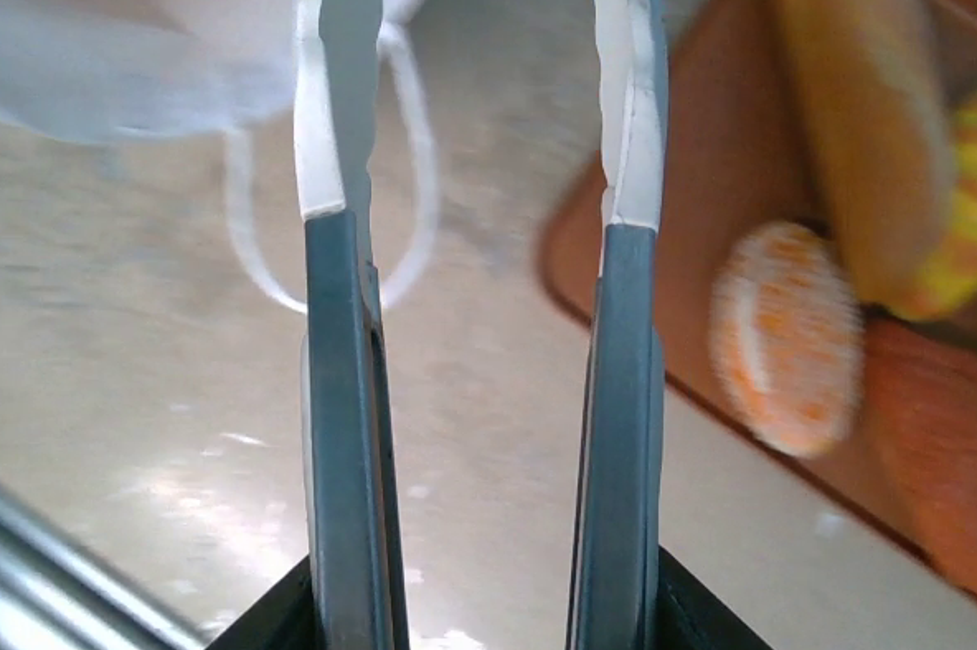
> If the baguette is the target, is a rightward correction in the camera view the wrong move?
no
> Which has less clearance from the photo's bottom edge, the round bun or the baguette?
the round bun
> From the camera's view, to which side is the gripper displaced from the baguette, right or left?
left
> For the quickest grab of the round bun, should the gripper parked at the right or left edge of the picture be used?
right
